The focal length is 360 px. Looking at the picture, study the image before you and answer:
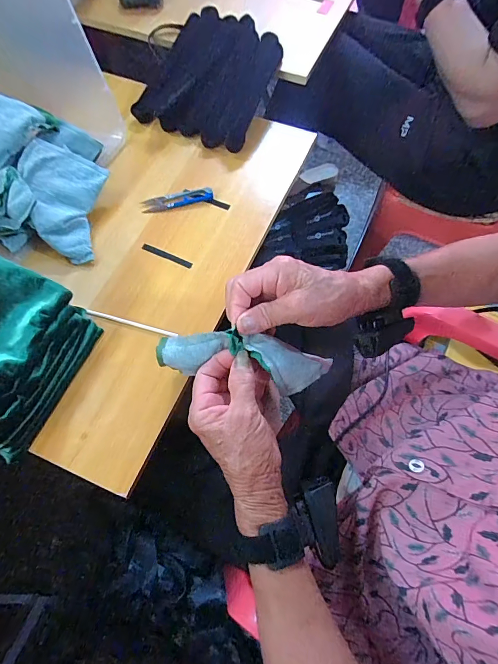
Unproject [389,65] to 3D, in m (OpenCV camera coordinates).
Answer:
(0.257, -0.485, 0.716)

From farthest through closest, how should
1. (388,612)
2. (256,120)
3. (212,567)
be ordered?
1. (212,567)
2. (256,120)
3. (388,612)

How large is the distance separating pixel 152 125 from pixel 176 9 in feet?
0.93

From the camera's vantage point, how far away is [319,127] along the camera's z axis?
81.9 centimetres

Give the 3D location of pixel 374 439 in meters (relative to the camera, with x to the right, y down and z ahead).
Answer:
(0.139, 0.124, 0.401)

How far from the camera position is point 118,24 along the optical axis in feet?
2.18

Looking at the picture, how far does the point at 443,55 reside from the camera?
550 mm

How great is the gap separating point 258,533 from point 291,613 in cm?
6.1

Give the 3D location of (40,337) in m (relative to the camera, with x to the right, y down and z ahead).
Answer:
(-0.222, 0.009, 0.381)

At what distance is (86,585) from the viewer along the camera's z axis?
677 mm

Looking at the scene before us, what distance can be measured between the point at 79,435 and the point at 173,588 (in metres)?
0.48

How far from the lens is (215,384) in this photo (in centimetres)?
32.9

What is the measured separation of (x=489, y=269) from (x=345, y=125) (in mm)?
566

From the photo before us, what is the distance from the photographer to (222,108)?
0.58m

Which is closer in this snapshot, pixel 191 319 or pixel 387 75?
pixel 191 319

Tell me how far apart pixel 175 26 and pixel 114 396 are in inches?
25.16

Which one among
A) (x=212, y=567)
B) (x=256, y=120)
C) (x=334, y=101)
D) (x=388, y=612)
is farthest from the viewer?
(x=334, y=101)

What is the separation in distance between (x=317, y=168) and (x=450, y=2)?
2.368 feet

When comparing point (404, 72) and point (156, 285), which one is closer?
point (156, 285)

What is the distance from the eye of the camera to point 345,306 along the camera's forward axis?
12.83 inches

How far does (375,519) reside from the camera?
35.4cm

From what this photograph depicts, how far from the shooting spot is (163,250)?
506 millimetres

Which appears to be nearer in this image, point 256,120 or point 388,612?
point 388,612
